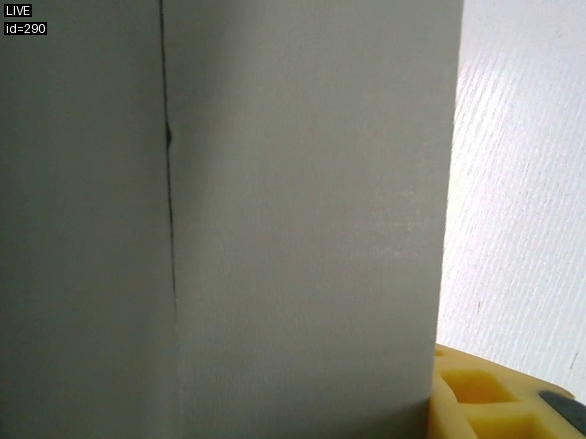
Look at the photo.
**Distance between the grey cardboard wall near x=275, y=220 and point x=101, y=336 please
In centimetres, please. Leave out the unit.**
3

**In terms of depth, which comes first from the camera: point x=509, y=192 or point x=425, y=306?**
point x=425, y=306

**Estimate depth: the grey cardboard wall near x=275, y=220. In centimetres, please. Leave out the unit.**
5

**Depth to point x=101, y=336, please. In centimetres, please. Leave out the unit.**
5

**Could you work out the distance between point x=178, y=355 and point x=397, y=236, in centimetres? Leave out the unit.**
4

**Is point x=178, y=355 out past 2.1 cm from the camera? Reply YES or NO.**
YES

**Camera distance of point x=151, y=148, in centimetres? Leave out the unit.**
5

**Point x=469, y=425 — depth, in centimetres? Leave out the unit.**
5

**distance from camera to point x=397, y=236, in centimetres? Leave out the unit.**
5

